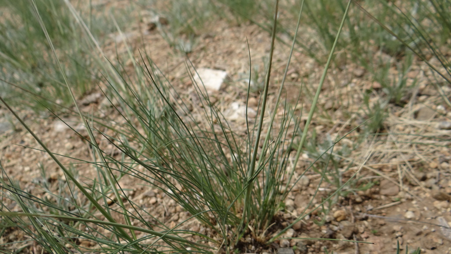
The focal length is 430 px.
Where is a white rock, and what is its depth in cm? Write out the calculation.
Position in the image: (210, 78)
Edges: (194, 76), (223, 80)
Size in the image = √((223 − 194)² + (80 − 76)²) = 29 px
True size ≈ 4.8 cm
Distance = focal length × true size / size in the image = 430 × 4.8 / 29 = 71.2 cm
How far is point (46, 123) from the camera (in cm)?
66.0
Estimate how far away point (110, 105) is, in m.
0.657
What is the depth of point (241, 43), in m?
0.743
